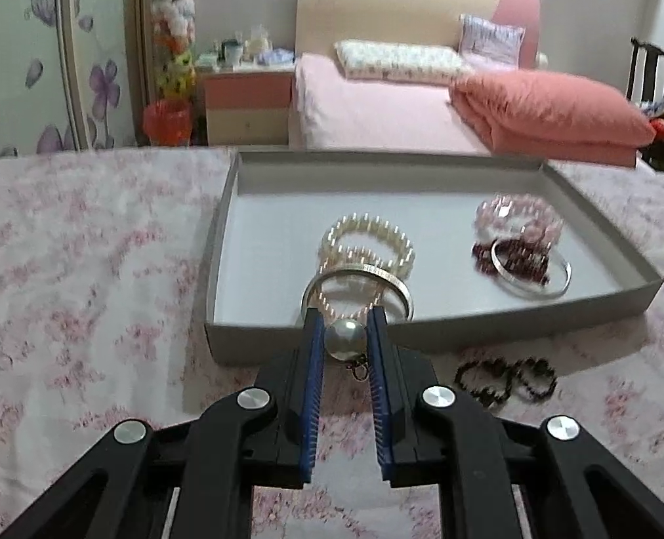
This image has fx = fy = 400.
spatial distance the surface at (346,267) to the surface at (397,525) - 0.166 m
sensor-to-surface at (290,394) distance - 0.083 m
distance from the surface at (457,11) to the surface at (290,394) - 2.413 m
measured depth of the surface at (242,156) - 0.353 m
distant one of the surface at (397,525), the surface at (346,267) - the surface at (346,267)
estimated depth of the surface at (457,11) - 1.864 m
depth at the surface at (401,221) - 0.339 m
